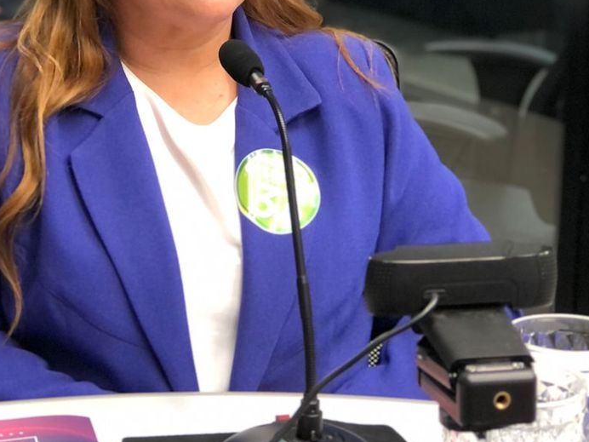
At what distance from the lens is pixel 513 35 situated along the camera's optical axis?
2.77 meters

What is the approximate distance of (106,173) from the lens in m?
1.49

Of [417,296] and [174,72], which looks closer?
[417,296]

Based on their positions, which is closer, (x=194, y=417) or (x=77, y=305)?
(x=194, y=417)

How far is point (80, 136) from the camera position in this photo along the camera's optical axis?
4.93ft

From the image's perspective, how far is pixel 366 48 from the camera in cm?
169

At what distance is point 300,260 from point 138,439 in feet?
0.66

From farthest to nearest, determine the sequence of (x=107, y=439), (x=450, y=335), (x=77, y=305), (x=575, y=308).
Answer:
(x=575, y=308) → (x=77, y=305) → (x=107, y=439) → (x=450, y=335)

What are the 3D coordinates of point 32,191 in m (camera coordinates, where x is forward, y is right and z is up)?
(1.44, -0.26, 0.03)

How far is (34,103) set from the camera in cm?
149

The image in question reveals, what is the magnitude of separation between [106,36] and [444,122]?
1319 millimetres

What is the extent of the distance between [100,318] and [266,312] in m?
0.17

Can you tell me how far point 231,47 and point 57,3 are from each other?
45 cm

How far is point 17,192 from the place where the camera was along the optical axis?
4.70ft

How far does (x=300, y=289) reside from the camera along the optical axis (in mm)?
1097

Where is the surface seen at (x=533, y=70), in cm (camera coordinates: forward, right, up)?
(274, 44, 28)

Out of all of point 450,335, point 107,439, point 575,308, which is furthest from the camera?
point 575,308

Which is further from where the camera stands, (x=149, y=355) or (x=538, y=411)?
(x=149, y=355)

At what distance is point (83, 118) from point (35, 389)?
0.29 meters

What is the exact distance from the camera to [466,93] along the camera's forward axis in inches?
112

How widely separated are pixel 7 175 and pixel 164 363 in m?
0.24

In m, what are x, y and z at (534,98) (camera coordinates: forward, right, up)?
(2.76, 0.44, 0.23)

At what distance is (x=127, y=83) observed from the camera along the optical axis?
1542 mm
